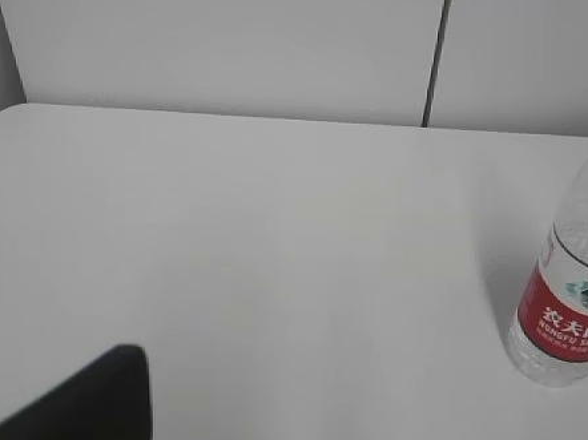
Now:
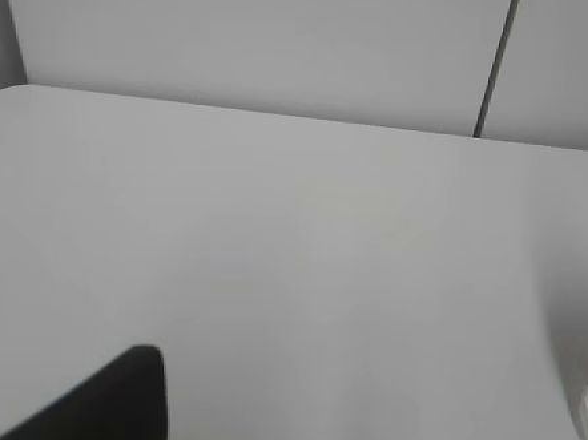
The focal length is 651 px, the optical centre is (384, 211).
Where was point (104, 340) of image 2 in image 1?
[179, 296]
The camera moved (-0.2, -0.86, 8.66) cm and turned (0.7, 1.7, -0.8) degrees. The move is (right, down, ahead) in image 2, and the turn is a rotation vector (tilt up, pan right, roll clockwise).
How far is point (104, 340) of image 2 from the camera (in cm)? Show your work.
Match in image 1: (179, 296)
Lens distortion: small
Corrected for the turn = (179, 296) rotated by (-0.7, -1.7, 0.8) degrees = (156, 302)
Shift in x = 156 - 104 = 52 px
Pixels from centre = 156 - 384 = -228 px
Depth = (focal length * move right - pixels from centre * move ahead) / shift = (651 * (-0.2) - (-228) * 8.66) / 52 = (-130.2 - (-1974.48)) / 52 = 1844.28 / 52 = 35.5 cm
